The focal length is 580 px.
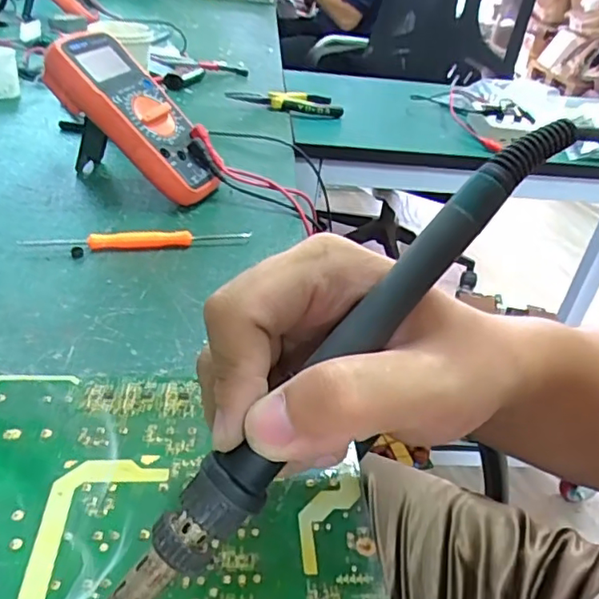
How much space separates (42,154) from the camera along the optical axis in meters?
0.593

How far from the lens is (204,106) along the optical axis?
74.9 centimetres

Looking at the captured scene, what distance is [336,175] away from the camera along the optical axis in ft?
2.531

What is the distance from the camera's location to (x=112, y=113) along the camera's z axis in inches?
19.29

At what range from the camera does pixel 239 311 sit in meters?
0.167

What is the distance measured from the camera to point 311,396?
158mm

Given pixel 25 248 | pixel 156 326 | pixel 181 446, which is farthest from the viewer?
pixel 25 248

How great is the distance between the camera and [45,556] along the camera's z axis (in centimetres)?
21.1

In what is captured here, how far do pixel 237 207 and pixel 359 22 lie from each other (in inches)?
70.90

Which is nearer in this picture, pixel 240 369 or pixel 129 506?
pixel 240 369

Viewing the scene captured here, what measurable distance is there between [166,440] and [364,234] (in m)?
1.704

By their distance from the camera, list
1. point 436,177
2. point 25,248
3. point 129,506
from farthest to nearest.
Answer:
point 436,177
point 25,248
point 129,506

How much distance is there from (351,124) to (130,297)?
47.8 centimetres

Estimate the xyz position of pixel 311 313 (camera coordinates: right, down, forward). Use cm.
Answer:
(0.4, 0.4, 18.2)

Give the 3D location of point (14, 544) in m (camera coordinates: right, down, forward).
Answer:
(-0.106, 0.091, 0.215)

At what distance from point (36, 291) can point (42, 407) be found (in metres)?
0.157

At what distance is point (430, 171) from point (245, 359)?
25.58 inches

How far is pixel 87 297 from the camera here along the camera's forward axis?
40.1 cm

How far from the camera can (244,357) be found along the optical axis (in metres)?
0.168

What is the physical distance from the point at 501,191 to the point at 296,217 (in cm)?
35.5

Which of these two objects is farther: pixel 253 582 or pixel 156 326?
pixel 156 326

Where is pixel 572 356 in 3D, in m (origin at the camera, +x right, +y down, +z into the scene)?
(0.116, 0.024, 0.246)

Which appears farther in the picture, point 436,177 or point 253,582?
point 436,177
